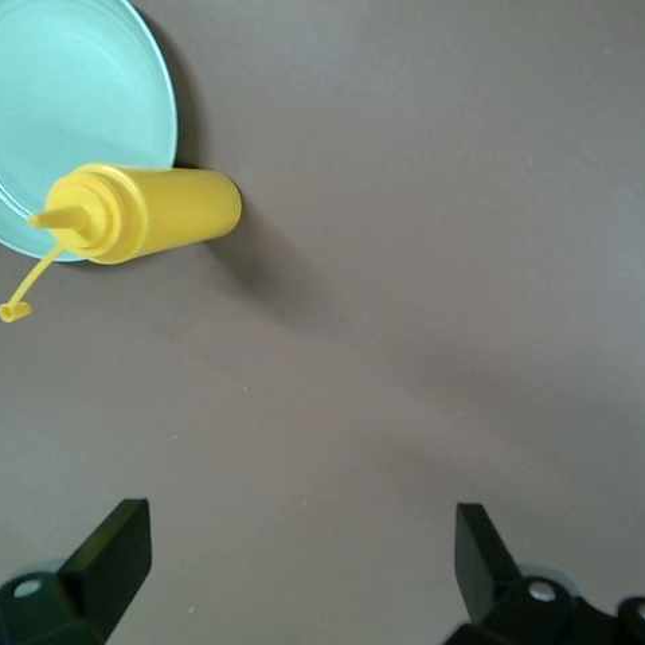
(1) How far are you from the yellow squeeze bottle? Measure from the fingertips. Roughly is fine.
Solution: approx. 16 cm
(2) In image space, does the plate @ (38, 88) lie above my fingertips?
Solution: yes
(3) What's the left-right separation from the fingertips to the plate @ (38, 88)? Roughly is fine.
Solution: left: 21 cm
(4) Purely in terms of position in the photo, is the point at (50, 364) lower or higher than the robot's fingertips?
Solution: higher
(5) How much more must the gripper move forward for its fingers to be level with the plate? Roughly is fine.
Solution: approx. 23 cm
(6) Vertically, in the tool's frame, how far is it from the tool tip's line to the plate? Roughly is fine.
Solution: up: 20 cm
